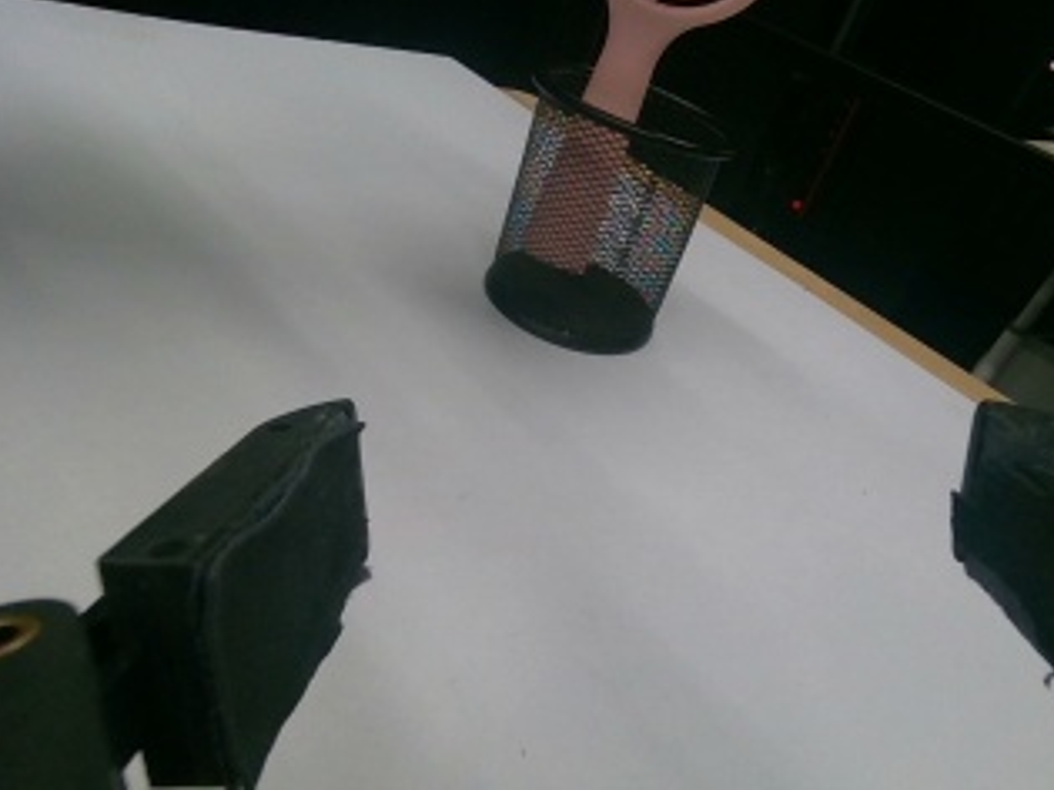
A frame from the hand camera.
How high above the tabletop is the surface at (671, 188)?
7.9 centimetres
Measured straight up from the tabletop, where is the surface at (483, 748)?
0.0 centimetres
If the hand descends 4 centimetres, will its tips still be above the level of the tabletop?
Yes
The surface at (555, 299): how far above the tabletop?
1.9 centimetres
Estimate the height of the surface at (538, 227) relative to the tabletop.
4.3 centimetres
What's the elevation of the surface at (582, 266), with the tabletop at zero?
3.8 centimetres
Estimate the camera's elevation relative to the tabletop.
16.1 centimetres
